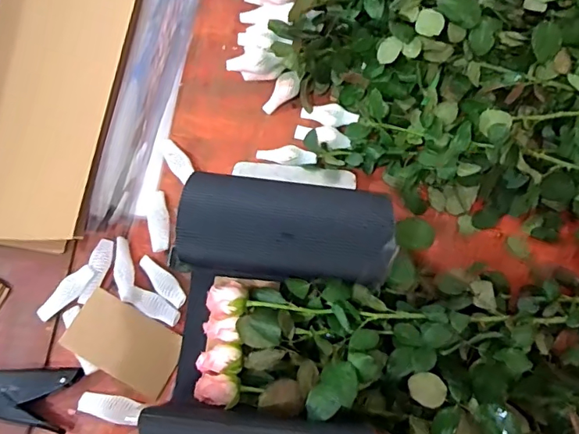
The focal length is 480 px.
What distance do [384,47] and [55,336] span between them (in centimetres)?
58.5

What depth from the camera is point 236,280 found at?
576 millimetres

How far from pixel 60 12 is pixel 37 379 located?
560 millimetres

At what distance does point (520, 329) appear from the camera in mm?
533

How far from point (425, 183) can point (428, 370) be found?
280 millimetres

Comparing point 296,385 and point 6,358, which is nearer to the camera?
point 296,385

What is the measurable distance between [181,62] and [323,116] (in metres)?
0.25

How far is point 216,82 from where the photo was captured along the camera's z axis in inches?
30.30

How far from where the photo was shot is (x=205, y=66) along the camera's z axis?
0.78 m

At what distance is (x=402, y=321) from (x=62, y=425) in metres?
0.43

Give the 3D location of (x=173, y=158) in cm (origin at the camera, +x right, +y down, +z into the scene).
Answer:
(-16.6, -8.5, 69.2)

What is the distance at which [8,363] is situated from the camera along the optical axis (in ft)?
2.06

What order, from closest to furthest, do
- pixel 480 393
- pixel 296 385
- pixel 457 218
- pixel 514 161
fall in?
pixel 296 385, pixel 480 393, pixel 514 161, pixel 457 218

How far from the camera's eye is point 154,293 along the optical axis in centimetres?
63.3

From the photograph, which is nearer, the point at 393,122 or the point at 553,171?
the point at 553,171

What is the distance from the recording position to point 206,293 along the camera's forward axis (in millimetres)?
560

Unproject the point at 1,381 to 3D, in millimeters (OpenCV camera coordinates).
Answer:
(-356, 203, 597)

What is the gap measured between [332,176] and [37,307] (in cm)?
43.8

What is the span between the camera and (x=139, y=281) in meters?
0.64

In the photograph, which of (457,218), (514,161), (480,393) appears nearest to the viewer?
(480,393)

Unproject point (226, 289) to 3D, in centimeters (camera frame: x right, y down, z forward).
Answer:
(-7.2, 8.4, 55.5)

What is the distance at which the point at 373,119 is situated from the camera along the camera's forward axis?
69.3cm

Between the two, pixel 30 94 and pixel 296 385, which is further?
pixel 30 94
